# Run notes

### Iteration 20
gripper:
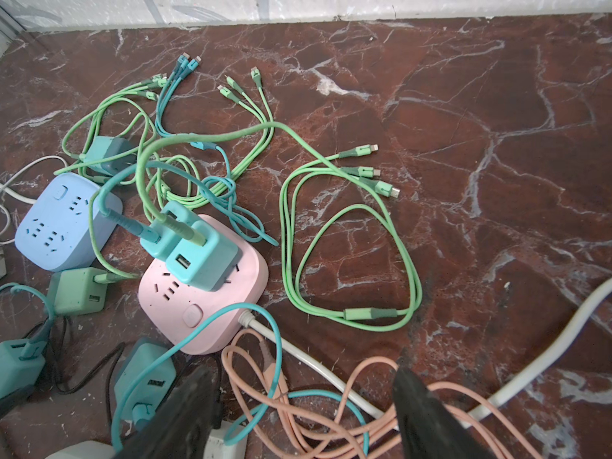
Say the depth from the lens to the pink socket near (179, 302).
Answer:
About 22cm
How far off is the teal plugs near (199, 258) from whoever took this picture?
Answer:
About 18cm
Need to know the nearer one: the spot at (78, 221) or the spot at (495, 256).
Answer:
The spot at (495, 256)
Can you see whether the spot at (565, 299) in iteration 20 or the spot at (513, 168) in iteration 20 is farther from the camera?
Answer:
The spot at (513, 168) in iteration 20

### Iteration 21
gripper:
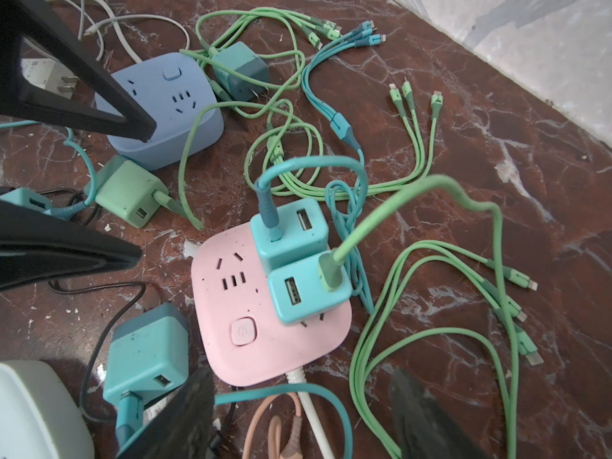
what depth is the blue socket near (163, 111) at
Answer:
About 23cm
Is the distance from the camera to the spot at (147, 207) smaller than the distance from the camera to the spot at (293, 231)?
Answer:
No
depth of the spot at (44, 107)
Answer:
About 13cm
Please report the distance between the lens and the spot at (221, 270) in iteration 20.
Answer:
About 20cm

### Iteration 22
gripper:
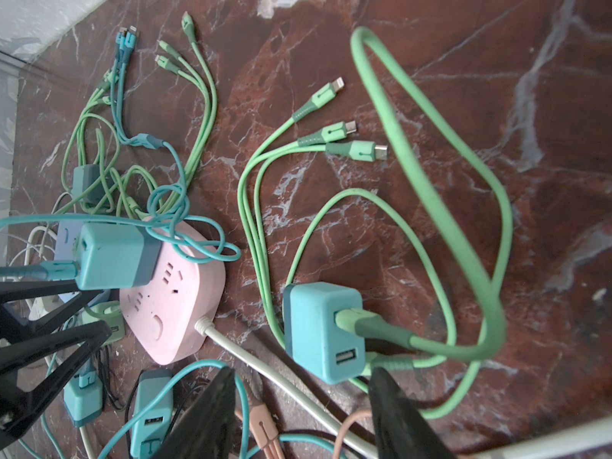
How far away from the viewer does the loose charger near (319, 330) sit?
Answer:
About 12cm
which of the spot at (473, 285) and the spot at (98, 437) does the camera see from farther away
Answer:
The spot at (98, 437)

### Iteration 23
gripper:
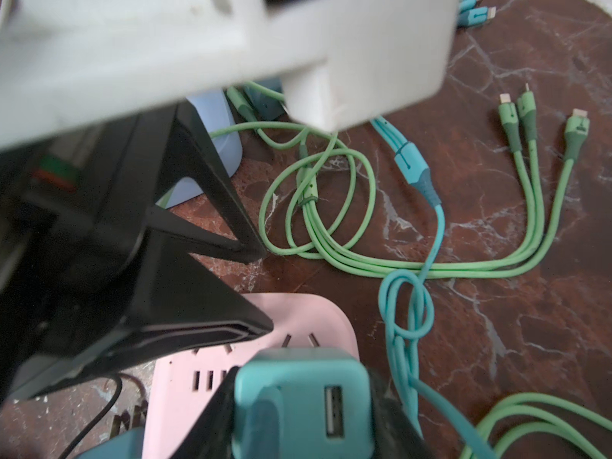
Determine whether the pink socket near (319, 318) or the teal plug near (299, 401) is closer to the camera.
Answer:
The teal plug
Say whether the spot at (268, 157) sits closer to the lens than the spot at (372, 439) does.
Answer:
No
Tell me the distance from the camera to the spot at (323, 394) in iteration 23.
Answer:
About 8cm
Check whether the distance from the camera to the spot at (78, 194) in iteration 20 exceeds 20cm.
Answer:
Yes

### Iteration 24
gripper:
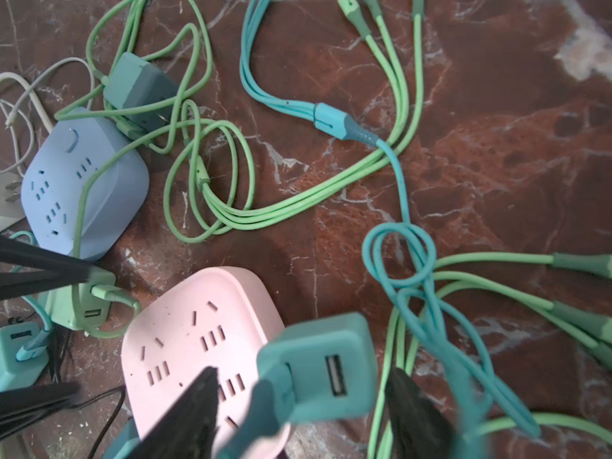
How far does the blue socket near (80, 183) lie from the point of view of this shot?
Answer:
About 19cm
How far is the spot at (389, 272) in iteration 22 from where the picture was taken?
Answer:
About 15cm
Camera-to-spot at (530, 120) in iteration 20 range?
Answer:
About 25cm
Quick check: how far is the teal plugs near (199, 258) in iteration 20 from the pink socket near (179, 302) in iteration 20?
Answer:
About 7cm
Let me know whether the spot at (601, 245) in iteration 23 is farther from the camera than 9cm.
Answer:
Yes
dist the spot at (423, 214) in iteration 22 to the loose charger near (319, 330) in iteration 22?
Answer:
About 8cm
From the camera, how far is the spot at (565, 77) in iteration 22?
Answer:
About 12cm
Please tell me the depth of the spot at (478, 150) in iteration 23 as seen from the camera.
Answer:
About 18cm
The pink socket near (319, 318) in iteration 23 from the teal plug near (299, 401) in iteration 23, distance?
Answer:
About 5cm
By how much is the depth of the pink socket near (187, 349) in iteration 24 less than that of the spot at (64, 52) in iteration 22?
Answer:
26cm
